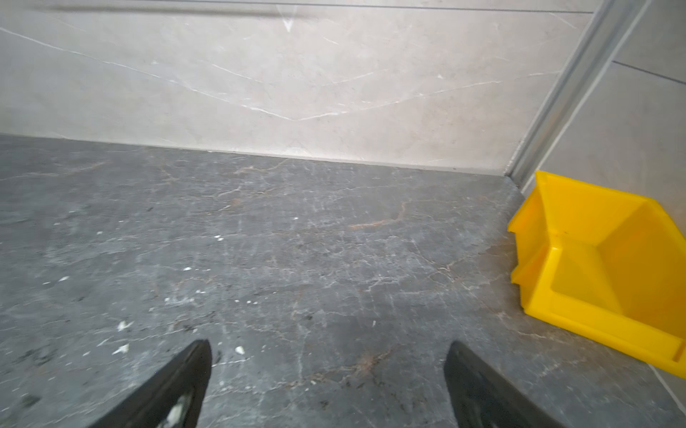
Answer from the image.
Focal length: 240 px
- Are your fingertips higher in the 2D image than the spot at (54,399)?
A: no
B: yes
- B
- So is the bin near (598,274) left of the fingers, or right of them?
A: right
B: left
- A
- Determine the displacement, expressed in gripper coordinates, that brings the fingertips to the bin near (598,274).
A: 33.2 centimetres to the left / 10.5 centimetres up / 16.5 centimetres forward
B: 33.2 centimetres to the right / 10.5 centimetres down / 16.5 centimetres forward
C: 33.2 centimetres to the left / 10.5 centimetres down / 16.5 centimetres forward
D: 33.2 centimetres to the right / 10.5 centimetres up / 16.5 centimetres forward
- B
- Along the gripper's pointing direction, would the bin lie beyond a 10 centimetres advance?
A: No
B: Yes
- B
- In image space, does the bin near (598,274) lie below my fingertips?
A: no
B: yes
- A
